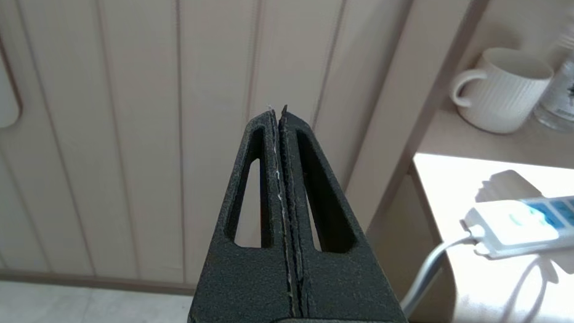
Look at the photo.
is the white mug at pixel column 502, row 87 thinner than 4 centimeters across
No.
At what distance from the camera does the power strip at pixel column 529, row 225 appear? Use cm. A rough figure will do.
Approx. 40 centimeters.
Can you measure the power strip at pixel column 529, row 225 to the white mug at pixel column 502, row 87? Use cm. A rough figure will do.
Approx. 20 centimeters.
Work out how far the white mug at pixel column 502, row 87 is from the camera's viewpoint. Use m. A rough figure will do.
Approx. 0.52 meters.
